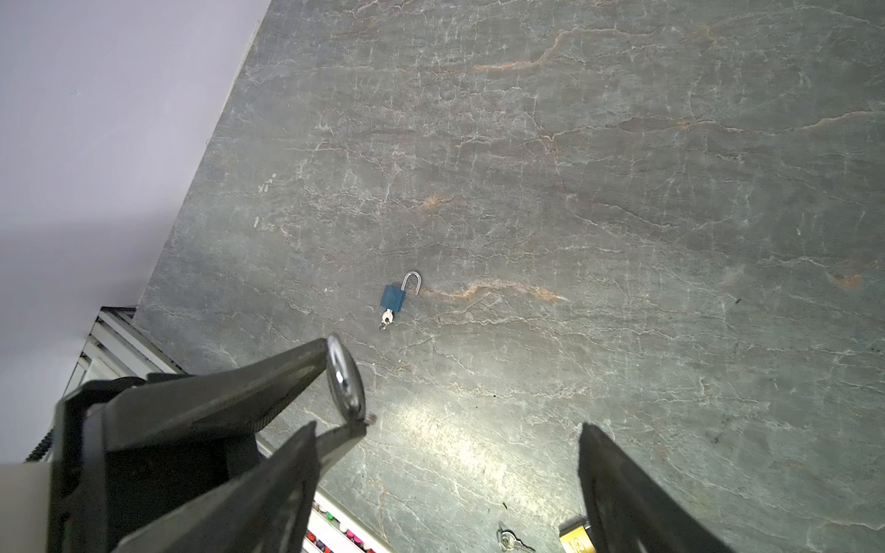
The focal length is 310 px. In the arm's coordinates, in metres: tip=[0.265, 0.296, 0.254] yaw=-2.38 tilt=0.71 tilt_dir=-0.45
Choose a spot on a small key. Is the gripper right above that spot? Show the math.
Small key: pixel (386, 318)
Spot straight below the gripper: (512, 363)
Error right in the image: about -0.145 m
Error up in the image: about 0.045 m
Image right, in the arm's axes = (cos(yaw), sin(yaw)) = (cos(-2.38), sin(-2.38)) = (-0.724, -0.690)
Image up, in the arm's axes = (-sin(yaw), cos(yaw)) = (0.690, -0.724)
Move = error right * image right + error up * image up = -0.145 * (-0.724, -0.690) + 0.045 * (0.690, -0.724) = (0.136, 0.067) m
New position = tip + move = (0.265, 0.296) + (0.136, 0.067) = (0.401, 0.363) m
Length of the move = sqrt(0.136^2 + 0.067^2) = 0.152 m
Lined up (within 0.02 m)? 0.152 >= 0.02, so no
